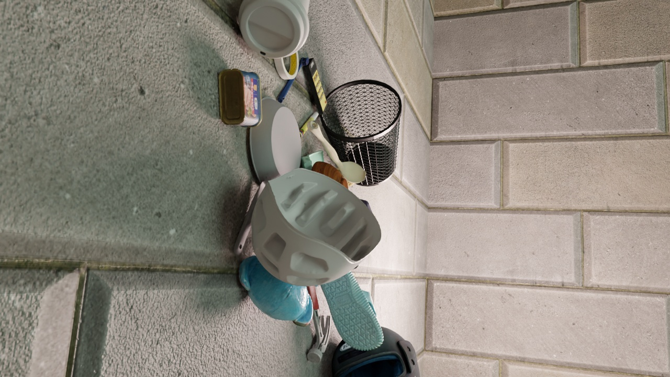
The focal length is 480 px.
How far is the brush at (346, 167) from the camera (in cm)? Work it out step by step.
Edges: (307, 124), (363, 180)
Physical size across the view ≈ 20.2 cm
Size in the image = √((363 − 307)² + (180 − 124)²) = 79 px
Depth = focal length × physical size ÷ size in the image = 480 × 20.2 ÷ 79 = 122.7 cm
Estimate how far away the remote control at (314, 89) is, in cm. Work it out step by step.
Edges: (307, 59), (323, 111)
Physical size across the view ≈ 14.0 cm
Size in the image = √((323 − 307)² + (111 − 59)²) = 54 px
Depth = focal length × physical size ÷ size in the image = 480 × 14.0 ÷ 54 = 124.4 cm
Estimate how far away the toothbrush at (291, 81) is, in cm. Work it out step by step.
Edges: (307, 57), (277, 101)
Physical size across the view ≈ 12.1 cm
Size in the image = √((307 − 277)² + (101 − 57)²) = 53 px
Depth = focal length × physical size ÷ size in the image = 480 × 12.1 ÷ 53 = 109.6 cm
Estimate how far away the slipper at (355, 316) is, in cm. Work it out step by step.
Edges: (340, 277), (368, 350)
Physical size across the view ≈ 20.9 cm
Size in the image = √((368 − 340)² + (350 − 277)²) = 78 px
Depth = focal length × physical size ÷ size in the image = 480 × 20.9 ÷ 78 = 128.6 cm
